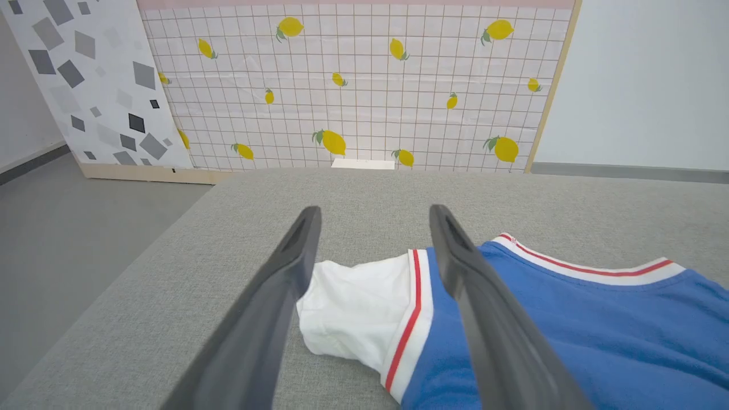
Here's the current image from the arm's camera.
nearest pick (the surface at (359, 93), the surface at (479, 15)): surface at (479, 15)
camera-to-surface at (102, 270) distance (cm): 73.1
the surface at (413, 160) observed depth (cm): 93.2
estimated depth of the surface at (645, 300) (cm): 23.0
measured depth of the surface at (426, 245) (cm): 29.9
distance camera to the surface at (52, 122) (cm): 126.9
